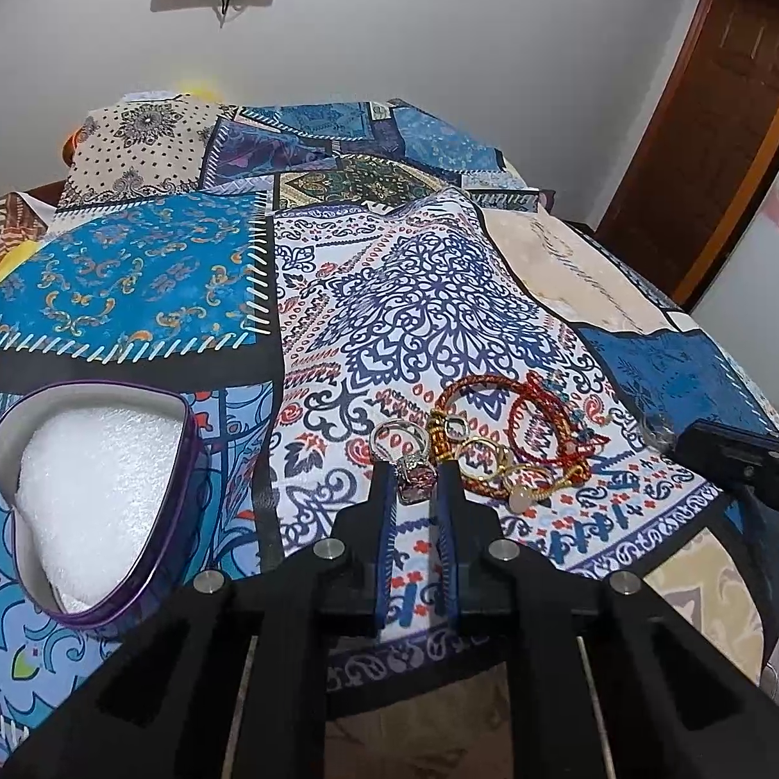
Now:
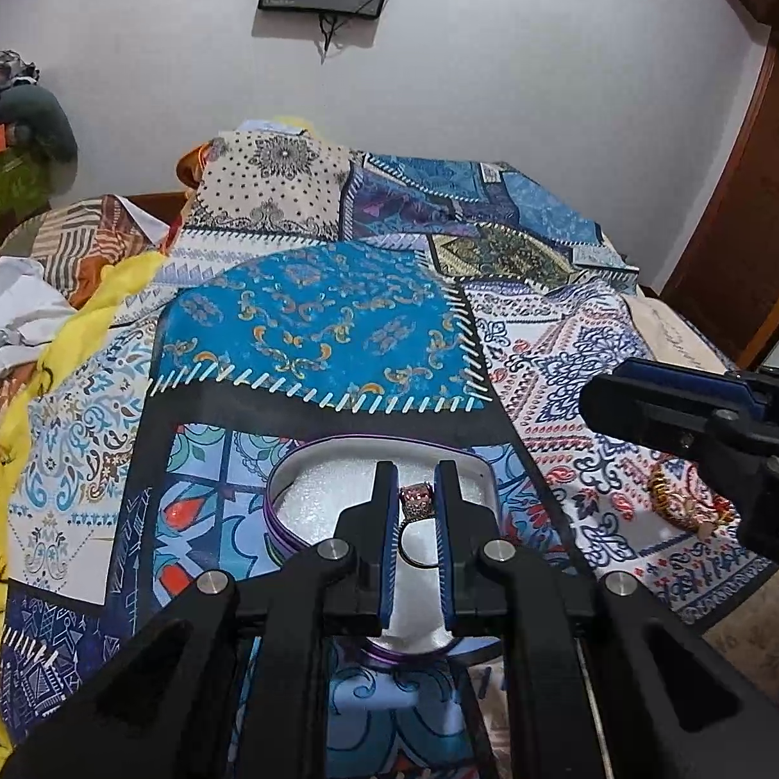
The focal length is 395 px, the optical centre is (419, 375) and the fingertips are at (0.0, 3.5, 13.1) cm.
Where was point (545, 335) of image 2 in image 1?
[358, 253]
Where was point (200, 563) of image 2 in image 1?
out of view
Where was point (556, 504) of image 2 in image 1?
[267, 454]
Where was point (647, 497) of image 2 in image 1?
[423, 446]
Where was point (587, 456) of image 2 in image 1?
[325, 389]
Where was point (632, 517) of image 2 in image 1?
[377, 475]
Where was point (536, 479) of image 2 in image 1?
[273, 422]
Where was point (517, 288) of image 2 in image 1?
[342, 209]
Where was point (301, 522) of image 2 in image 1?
[33, 473]
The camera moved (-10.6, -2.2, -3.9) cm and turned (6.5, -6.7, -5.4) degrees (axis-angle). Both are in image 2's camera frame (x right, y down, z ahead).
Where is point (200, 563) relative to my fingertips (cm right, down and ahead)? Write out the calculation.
Match in image 1: out of view, so can't triangulate
Depth by eye ≈ 13.3 cm
Right of the camera ≈ -9.2 cm
Down from the camera ≈ 7.9 cm
Offset = (right, down, depth) − fingertips = (-9.2, 7.9, 13.3) − (0.0, 3.5, 13.1) = (-9.2, 4.4, 0.2) cm
Is that point where the fingertips would close? no
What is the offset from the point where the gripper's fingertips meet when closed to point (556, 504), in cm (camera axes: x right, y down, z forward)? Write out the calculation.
Match in image 1: (267, 454)
Lens distortion: too large to triangulate
Depth by eye ≈ 17.0 cm
Right of the camera ≈ 6.4 cm
Down from the camera ≈ 6.0 cm
Offset = (right, down, depth) − fingertips = (6.4, 6.0, 17.0) − (0.0, 3.5, 13.1) = (6.4, 2.5, 3.9) cm
Is that point where the fingertips would close? no
